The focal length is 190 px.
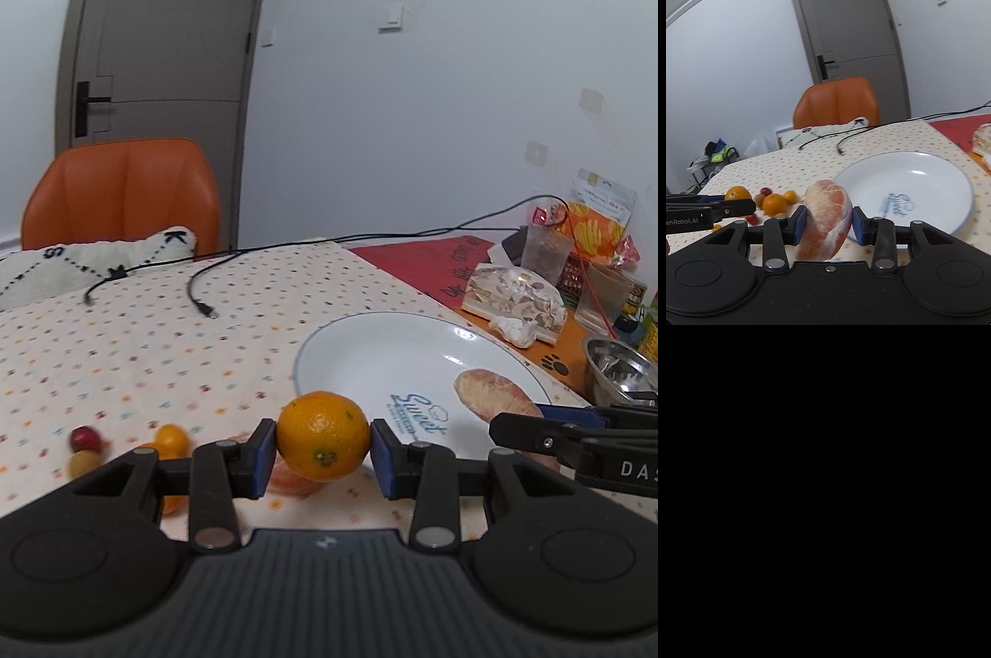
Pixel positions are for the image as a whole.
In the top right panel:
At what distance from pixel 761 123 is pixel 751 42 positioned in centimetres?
85.6

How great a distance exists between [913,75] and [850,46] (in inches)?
24.33

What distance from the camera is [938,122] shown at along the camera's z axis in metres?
0.517

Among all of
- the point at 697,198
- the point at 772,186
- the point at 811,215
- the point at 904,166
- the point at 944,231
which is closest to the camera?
the point at 811,215

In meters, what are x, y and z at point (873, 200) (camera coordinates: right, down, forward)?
(0.068, 0.058, 0.274)

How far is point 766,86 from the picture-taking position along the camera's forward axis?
163.4cm

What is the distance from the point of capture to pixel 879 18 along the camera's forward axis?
1.327 metres

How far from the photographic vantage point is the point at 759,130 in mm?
1821

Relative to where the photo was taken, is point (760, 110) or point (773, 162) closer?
point (773, 162)

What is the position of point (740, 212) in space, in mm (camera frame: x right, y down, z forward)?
(-93, 52, 176)

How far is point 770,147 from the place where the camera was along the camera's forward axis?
1.706 metres

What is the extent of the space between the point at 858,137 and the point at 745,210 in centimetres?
41.8

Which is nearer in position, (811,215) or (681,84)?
(811,215)

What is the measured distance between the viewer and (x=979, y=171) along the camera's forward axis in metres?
0.253

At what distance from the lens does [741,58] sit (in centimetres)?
148.7

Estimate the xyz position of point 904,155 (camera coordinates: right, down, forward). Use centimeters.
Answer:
(13.3, -1.2, 31.1)

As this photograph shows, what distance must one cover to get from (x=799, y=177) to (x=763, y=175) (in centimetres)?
11.6

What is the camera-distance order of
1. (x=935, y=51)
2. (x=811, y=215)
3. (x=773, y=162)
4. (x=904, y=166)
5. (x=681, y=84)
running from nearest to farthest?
(x=811, y=215), (x=904, y=166), (x=773, y=162), (x=935, y=51), (x=681, y=84)

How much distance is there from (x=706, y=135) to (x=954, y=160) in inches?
88.99

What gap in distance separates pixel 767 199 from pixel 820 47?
1617 mm

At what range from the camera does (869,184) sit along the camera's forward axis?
0.306 m

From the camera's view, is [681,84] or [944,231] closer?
[944,231]

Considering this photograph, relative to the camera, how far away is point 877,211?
25.4 centimetres
